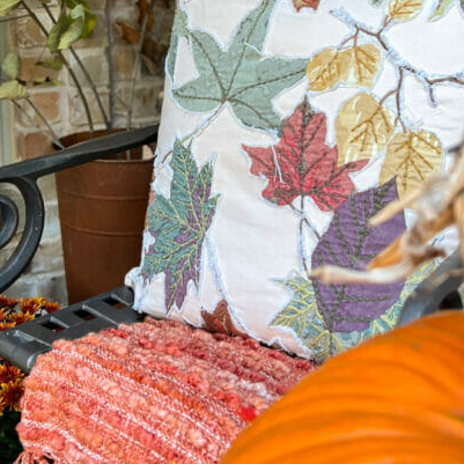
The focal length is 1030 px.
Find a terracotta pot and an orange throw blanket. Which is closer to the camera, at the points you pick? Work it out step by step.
Terracotta pot: at (102, 219), depth: about 190.5 cm
Orange throw blanket: at (138, 412), depth: about 126.3 cm
Comparison: 126.3 < 190.5
Closer to the camera: orange throw blanket
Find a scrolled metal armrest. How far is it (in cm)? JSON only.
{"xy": [31, 197], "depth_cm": 157.9}
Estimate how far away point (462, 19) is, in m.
1.310
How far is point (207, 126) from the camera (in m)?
1.459
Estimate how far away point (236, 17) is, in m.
1.469
